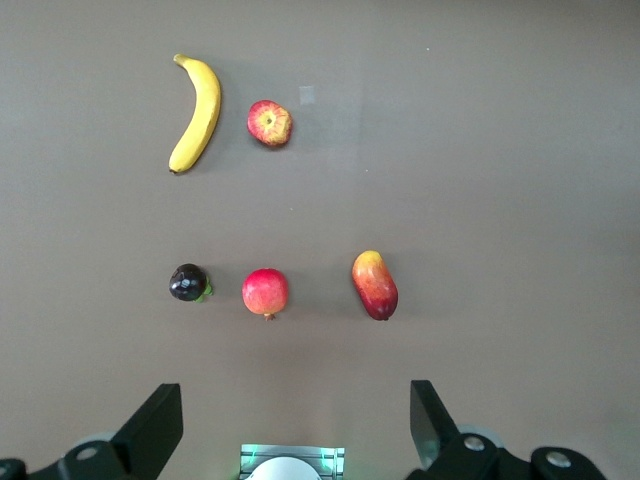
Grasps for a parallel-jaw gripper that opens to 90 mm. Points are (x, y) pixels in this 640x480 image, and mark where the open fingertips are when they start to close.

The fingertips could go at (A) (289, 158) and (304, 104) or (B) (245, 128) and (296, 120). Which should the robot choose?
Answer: B

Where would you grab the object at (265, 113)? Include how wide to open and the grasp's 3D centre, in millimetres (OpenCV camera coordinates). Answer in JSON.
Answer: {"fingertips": [[249, 140], [293, 108]], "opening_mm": 87, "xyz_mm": [-84, -193, 624]}

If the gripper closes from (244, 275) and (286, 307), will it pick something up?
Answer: Yes

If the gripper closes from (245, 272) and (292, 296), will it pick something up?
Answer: Yes

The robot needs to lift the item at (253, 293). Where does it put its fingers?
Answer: [[241, 279], [289, 303]]

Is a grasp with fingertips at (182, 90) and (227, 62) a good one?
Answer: No

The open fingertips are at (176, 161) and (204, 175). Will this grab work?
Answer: No

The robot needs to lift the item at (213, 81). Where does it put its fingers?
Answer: [[190, 116], [225, 120]]

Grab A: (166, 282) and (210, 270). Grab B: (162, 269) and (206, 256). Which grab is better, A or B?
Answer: A

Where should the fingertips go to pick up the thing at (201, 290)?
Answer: [[176, 262], [205, 300]]

